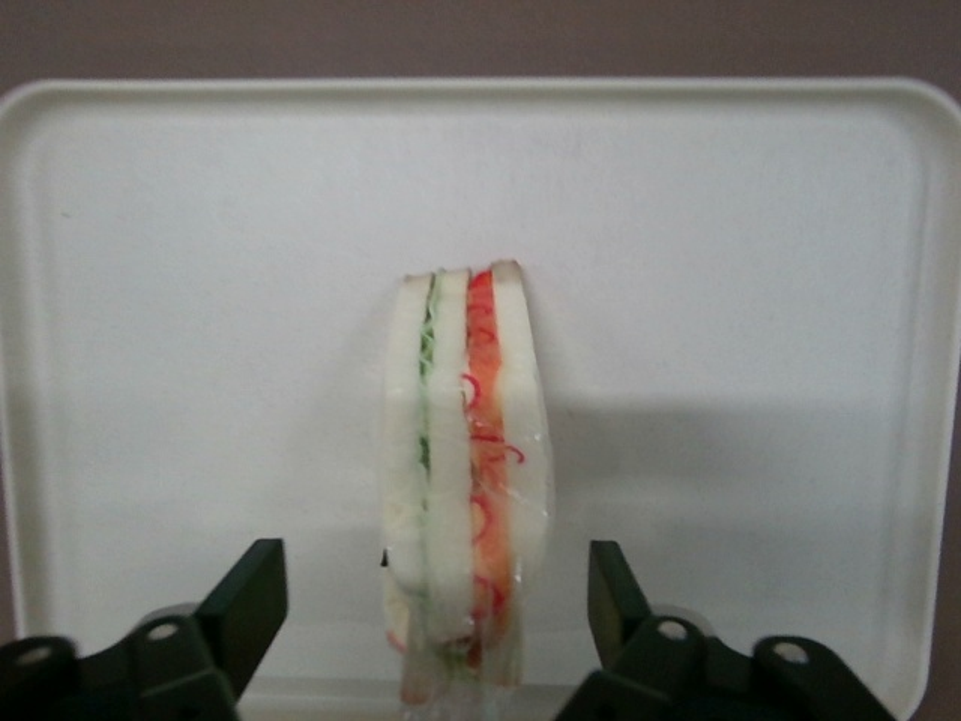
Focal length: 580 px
Operator: how far the tray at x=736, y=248 from gripper fingers
Robot: 6.4 inches.
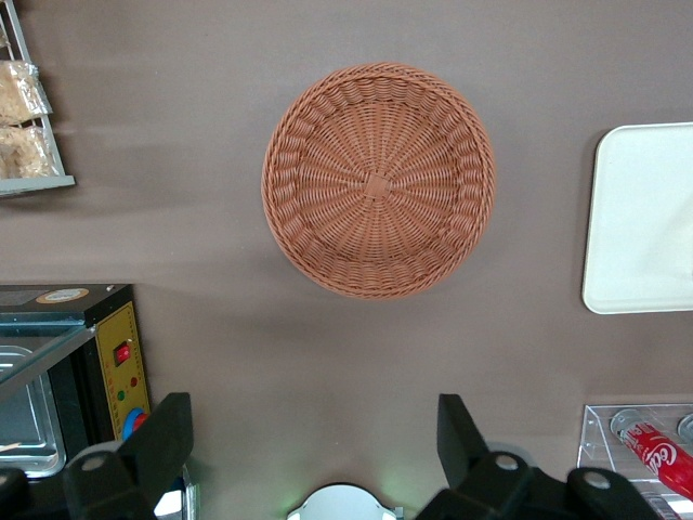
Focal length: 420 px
Operator: how far the basket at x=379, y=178 from gripper fingers
Robot: 17.3 inches.
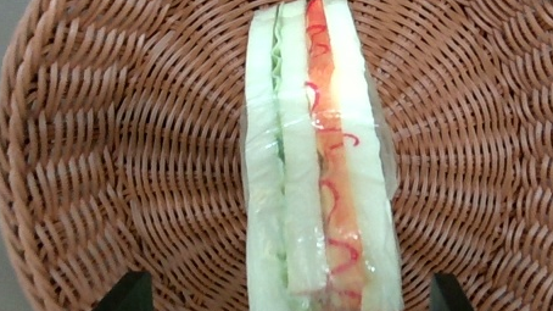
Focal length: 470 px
Operator: how far the basket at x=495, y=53 from gripper fingers
Robot: 6.3 inches.
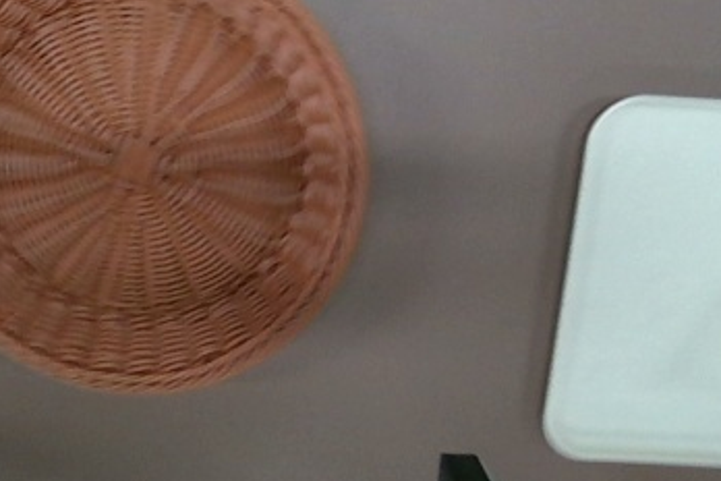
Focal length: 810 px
Operator: how far the basket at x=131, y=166 from gripper fingers
Robot: 15.3 inches.
